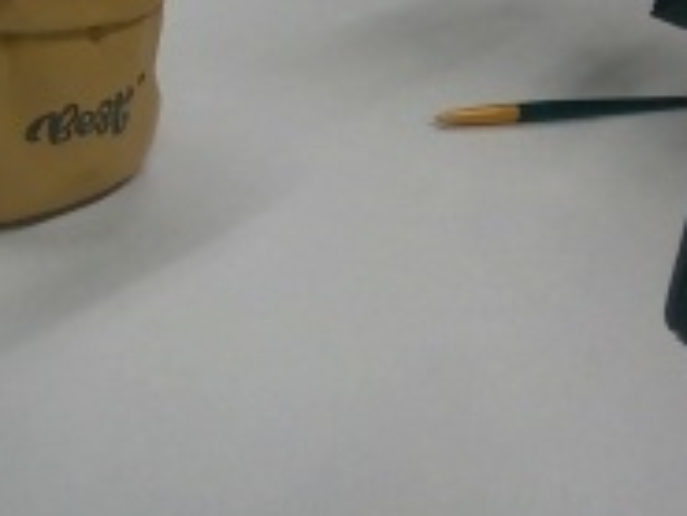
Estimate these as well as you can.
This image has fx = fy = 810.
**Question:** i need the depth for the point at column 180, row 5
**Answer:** 362 mm

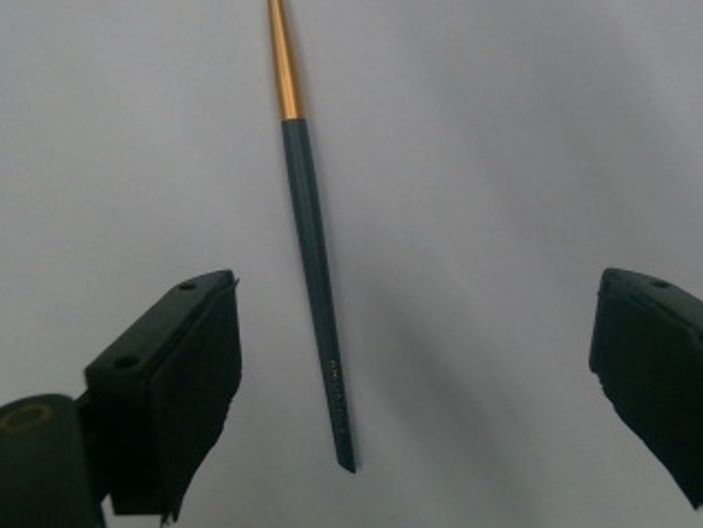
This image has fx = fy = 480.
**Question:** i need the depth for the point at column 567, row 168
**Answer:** 139 mm

